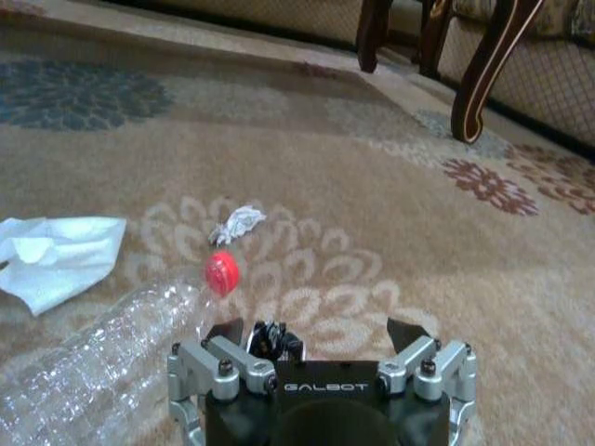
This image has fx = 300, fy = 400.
Seen from the camera, the small scrap at (236, 224) lies at a depth of 382 millimeters.
Depth comparison of the white paper at (56, 256) and the bottle at (102, 358): the farther is the white paper.
From the camera's viewpoint, the closer of the surface at (493, 179) and the red cap at (221, 270) is the red cap at (221, 270).
The camera's distance to the surface at (58, 197) comes out to 371 millimeters.
Of the surface at (188, 50) and the surface at (85, 88), the camera is farther from the surface at (188, 50).
